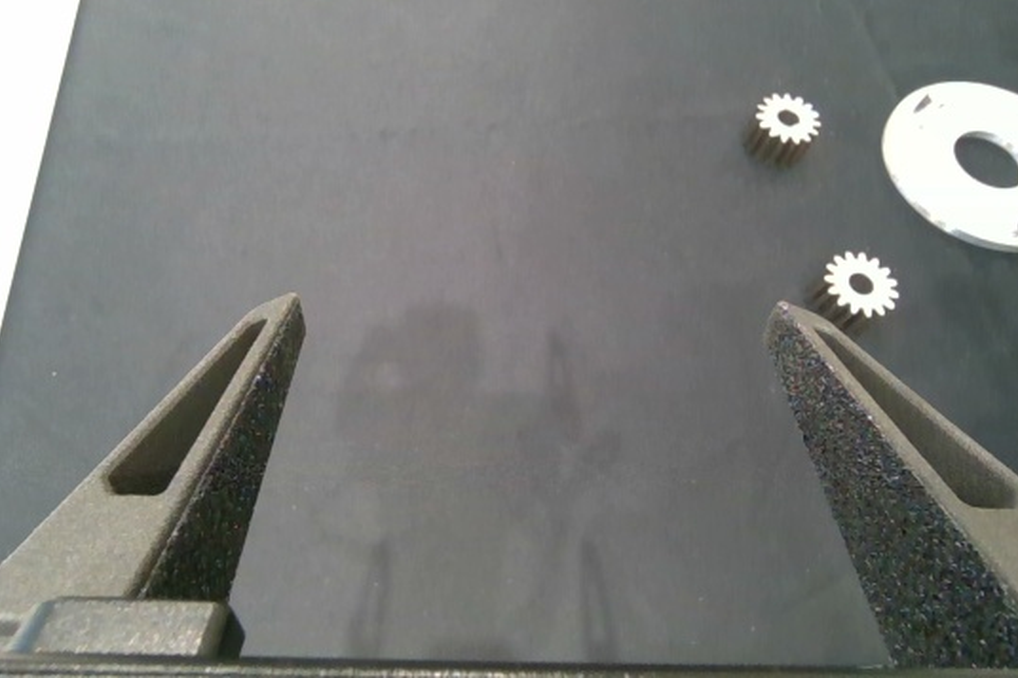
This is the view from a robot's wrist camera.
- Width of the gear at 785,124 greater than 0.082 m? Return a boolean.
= False
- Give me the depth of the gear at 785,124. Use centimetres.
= 40.7
